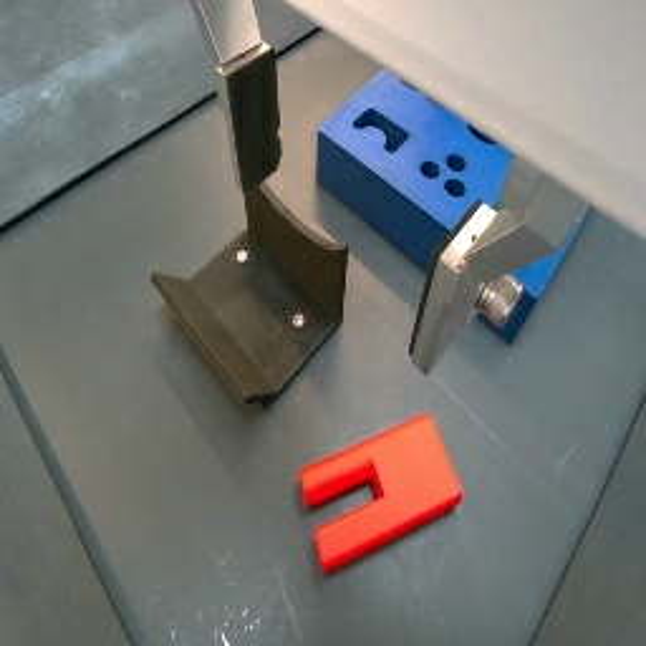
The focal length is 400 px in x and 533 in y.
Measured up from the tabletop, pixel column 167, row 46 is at 4.4 cm.
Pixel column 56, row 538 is 1.7 cm above the tabletop.
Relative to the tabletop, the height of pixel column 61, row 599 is 2.5 cm.
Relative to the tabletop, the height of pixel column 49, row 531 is 1.9 cm.
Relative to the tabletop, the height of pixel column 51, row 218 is 0.0 cm.
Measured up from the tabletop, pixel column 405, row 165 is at 4.9 cm.
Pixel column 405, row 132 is 4.7 cm above the tabletop.
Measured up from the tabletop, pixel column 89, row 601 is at 1.6 cm.
